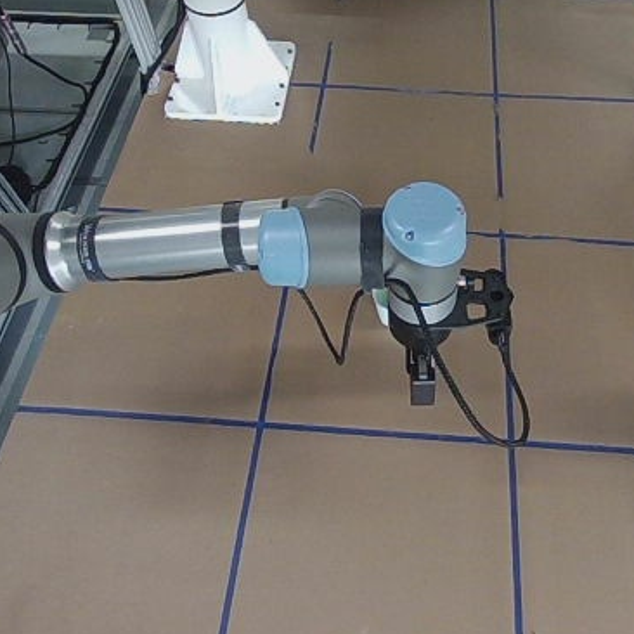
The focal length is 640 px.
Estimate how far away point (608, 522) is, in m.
0.938
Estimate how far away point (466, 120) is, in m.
1.417
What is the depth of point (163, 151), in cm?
135.9
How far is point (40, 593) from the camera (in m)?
0.886
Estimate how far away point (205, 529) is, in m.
0.935
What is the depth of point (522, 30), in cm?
160.3
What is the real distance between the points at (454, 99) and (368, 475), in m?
0.851
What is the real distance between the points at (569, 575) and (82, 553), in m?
0.692
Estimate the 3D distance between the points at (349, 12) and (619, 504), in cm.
127.5
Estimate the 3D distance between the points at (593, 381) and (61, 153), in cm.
204.8
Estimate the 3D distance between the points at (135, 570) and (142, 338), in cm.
36.9
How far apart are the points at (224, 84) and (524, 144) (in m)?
0.662
